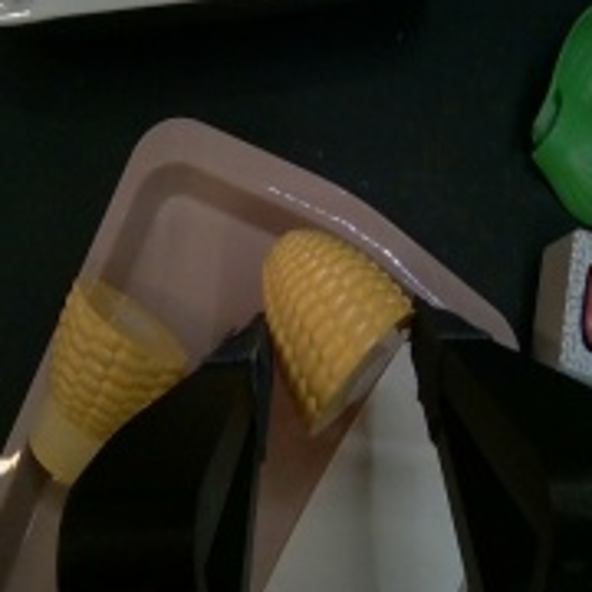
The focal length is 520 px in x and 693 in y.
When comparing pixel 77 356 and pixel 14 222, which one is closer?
pixel 77 356

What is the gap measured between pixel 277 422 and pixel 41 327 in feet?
0.278

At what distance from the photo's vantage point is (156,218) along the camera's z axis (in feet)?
0.610

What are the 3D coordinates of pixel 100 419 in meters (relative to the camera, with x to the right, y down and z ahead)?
(-0.057, 0.027, 0.153)

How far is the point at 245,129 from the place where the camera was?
0.190m

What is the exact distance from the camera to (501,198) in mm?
192

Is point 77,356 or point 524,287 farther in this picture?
point 524,287

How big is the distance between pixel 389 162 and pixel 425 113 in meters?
0.021

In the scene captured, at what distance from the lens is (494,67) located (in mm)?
199

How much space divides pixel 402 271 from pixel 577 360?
0.061m

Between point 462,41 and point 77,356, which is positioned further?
point 462,41

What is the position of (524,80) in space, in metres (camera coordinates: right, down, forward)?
(0.091, -0.064, 0.199)

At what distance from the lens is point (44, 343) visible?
180 mm

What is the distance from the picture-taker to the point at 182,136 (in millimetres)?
182

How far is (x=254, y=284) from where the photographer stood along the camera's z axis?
18.4 cm

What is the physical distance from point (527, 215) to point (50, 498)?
186 millimetres

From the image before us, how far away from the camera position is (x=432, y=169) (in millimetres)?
192

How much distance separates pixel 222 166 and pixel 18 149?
7.4cm

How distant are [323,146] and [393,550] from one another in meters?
0.108

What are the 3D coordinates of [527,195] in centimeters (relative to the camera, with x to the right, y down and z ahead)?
(8.9, -2.9, 19.3)

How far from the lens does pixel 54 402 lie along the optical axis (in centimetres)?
15.7
